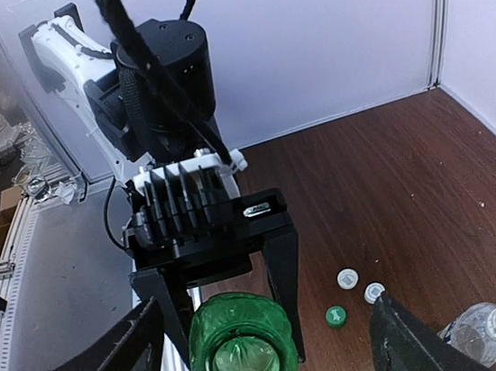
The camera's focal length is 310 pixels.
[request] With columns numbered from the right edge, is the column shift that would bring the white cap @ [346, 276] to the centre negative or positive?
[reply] positive
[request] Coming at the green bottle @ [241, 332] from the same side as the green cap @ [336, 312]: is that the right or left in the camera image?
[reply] right
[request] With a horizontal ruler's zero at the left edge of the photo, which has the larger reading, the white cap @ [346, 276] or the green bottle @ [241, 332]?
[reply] the white cap
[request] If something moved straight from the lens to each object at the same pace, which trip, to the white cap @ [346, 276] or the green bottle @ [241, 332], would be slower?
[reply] the white cap
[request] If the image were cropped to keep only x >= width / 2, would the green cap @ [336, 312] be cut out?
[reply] no
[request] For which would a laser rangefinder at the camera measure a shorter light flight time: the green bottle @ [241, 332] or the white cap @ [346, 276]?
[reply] the green bottle
